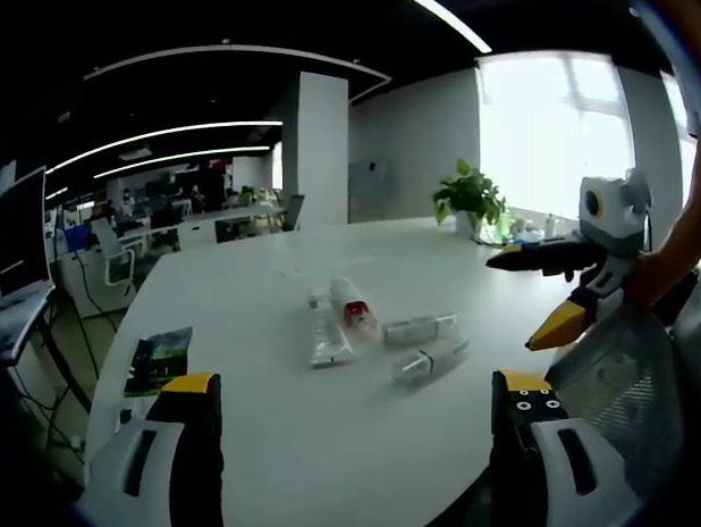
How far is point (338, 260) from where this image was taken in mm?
721

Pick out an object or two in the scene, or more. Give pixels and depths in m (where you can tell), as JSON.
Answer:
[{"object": "large white round table", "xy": [332, 415], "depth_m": 0.217}, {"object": "potted plant", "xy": [469, 201], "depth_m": 0.990}, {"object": "white square pillar", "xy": [323, 148], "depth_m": 2.801}, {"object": "bright window", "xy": [548, 131]}]

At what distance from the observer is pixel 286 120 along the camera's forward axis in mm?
2806

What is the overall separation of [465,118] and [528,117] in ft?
2.466

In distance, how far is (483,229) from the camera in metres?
1.013

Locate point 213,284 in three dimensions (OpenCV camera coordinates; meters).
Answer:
(-0.352, 0.053, 0.547)

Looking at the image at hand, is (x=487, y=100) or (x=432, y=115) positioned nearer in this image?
(x=487, y=100)

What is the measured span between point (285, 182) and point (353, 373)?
3156 mm

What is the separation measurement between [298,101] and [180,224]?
1974 millimetres

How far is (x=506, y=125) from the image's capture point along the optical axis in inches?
70.37

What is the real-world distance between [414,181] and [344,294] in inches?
111.81

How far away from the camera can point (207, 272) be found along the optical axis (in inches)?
25.08

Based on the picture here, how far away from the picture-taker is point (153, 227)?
5.941 ft

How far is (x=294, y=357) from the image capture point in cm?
30.9

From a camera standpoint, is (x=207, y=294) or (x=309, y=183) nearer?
(x=207, y=294)

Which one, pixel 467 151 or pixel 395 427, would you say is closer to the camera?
pixel 395 427

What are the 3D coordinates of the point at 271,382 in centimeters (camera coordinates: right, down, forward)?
(-9.8, 14.5, 26.0)

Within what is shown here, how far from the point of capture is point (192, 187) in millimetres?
3738
